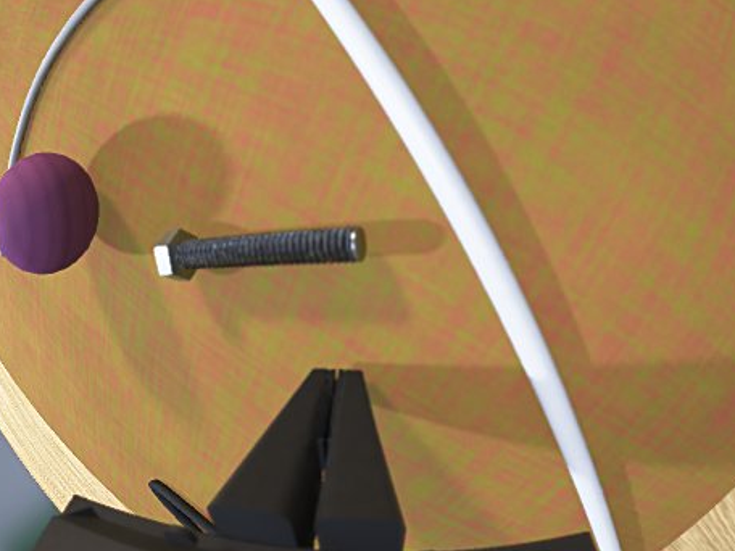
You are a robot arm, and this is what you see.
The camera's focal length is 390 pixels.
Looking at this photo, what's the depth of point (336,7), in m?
0.07
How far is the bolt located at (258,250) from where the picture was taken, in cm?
8
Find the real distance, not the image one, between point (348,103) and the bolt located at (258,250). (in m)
0.04
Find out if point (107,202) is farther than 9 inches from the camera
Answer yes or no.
no
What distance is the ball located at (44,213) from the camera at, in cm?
8
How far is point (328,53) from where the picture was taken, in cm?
8
